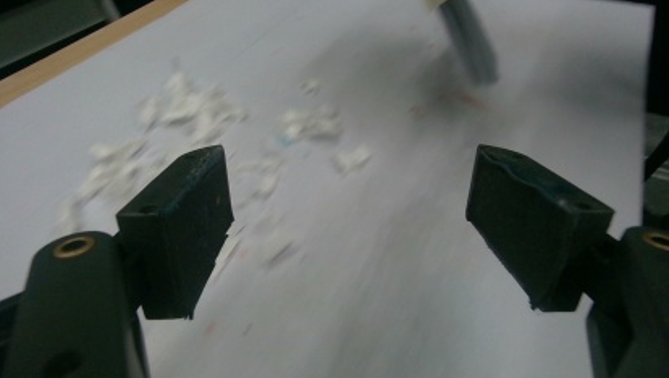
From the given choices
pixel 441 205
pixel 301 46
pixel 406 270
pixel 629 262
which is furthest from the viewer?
pixel 301 46

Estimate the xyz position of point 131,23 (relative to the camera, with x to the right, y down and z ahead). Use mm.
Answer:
(-275, -225, 467)

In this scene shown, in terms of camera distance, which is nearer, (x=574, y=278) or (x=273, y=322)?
(x=574, y=278)

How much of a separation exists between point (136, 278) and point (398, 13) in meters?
0.40

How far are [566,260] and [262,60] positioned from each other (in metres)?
0.33

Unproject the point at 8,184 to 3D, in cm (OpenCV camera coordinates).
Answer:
(-24.1, -0.3, 25.3)

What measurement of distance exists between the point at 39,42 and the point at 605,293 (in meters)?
1.86

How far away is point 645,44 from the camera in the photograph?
1.054 feet

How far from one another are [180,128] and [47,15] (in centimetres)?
157.2

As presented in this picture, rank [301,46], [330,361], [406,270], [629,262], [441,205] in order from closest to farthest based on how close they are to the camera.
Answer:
[629,262]
[330,361]
[406,270]
[441,205]
[301,46]

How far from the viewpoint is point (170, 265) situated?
0.07 m

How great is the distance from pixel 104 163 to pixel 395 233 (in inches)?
8.75

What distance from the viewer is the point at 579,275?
77 millimetres

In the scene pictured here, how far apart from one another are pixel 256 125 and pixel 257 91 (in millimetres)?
48

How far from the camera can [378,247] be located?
20.2 centimetres

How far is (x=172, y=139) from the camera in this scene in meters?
0.27

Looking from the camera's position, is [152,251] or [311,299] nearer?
[152,251]

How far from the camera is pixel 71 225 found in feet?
0.74

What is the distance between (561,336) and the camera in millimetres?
167

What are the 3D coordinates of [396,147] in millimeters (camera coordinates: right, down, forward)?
(45, -30, 254)

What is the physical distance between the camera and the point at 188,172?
0.09 metres

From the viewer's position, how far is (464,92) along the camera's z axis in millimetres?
291

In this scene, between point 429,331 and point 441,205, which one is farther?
point 441,205
